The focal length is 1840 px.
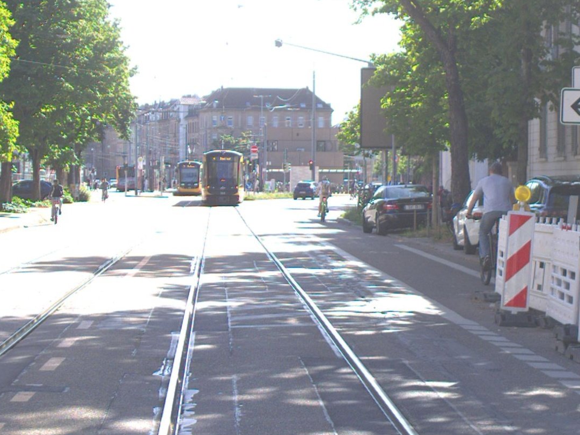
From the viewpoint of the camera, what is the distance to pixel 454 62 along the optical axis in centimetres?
4676

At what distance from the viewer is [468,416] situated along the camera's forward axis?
12.0 metres

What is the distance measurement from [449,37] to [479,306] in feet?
70.5

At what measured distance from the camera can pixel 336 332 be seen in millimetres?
17720

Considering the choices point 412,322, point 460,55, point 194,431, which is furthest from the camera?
point 460,55

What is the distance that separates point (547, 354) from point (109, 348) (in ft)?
12.6

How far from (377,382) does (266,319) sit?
5.62 m

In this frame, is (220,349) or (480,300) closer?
(220,349)

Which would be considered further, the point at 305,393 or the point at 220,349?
the point at 220,349

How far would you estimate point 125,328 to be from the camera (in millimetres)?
18188

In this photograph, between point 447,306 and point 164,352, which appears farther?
point 447,306

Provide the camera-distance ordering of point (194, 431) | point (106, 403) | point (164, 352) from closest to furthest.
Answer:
point (194, 431) → point (106, 403) → point (164, 352)

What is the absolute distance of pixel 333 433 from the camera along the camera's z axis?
11057 mm

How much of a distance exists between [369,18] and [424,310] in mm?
41679

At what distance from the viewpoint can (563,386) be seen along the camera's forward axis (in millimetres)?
13646

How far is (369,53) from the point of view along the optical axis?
63.6m

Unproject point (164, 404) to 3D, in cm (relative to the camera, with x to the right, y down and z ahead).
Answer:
(-84, 126, 1244)

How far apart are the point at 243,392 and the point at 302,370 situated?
145 centimetres

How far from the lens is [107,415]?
11630mm

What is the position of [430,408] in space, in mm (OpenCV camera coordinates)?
(934, 1264, 12268)

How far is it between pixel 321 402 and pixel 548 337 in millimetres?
6404

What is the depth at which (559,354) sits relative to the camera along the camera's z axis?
1616 centimetres

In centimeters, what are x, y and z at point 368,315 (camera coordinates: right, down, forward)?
(87, 109, 2054)
